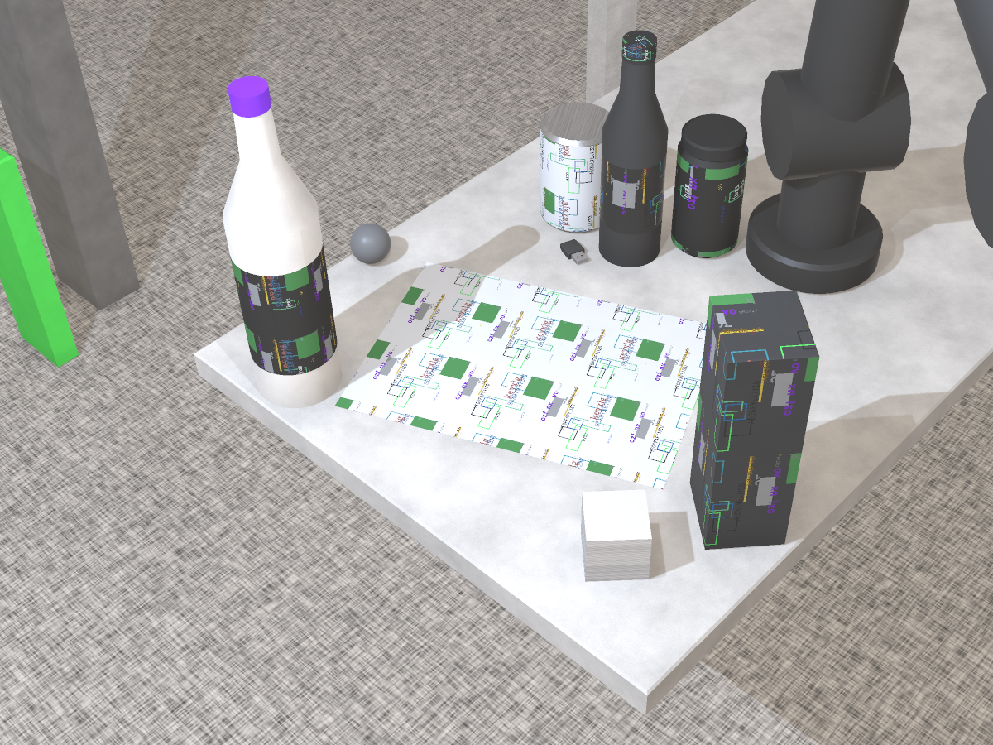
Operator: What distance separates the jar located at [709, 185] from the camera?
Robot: Estimated at 1.26 m.
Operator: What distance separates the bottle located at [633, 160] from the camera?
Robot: Estimated at 1.23 m.
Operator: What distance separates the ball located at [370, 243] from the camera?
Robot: Estimated at 1.31 m.
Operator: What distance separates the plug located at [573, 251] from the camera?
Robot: Estimated at 1.33 m.
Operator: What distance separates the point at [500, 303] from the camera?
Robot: Estimated at 1.29 m.
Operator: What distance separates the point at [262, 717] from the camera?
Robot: Estimated at 1.90 m.
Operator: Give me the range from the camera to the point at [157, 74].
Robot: It's roughly 3.14 m from the lens.
